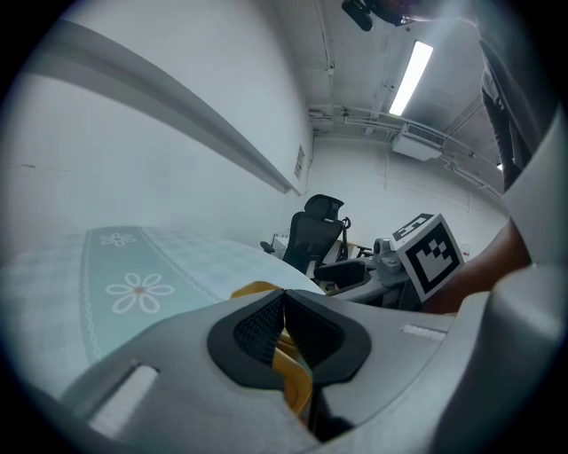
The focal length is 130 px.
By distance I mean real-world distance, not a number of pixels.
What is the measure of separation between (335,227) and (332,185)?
7.101 ft

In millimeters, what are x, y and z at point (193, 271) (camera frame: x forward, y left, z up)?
(352, 272, -147)

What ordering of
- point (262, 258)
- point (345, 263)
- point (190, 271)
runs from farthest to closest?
point (262, 258)
point (190, 271)
point (345, 263)

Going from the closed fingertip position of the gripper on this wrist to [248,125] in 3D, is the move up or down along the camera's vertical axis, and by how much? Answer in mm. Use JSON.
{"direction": "up", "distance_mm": 853}

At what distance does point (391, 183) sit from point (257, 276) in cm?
342.8

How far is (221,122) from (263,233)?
1.540 m

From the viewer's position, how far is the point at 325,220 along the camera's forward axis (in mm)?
1001

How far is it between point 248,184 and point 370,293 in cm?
147.0

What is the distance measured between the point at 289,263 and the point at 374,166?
3020 millimetres

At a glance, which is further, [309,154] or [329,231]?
[309,154]

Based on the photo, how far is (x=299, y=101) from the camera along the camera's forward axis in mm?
1732

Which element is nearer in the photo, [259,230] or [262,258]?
[262,258]

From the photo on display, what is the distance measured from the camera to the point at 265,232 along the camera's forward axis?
82.94 inches

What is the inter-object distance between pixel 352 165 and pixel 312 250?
2.637 metres

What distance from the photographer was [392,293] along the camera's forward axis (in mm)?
110

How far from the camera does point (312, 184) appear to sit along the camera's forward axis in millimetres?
3094

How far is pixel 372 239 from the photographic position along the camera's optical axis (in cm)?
264.2

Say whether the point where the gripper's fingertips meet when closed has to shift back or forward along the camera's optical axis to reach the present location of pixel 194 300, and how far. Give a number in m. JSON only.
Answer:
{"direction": "forward", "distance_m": 0.136}

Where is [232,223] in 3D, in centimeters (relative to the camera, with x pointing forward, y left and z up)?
(129.5, 51.3, 0.9)

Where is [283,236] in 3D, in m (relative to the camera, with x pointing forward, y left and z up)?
(2.782, -0.007, -0.260)

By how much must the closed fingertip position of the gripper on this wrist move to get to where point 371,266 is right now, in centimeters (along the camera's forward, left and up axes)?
(6.0, -12.1, -0.9)

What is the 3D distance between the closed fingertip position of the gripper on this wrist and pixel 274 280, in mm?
363

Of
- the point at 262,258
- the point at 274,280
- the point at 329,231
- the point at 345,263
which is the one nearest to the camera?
the point at 345,263

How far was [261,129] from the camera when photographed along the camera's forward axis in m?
1.095

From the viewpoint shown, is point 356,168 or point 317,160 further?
point 317,160

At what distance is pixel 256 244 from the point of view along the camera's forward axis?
1913 mm

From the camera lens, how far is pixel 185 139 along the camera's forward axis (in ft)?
2.101
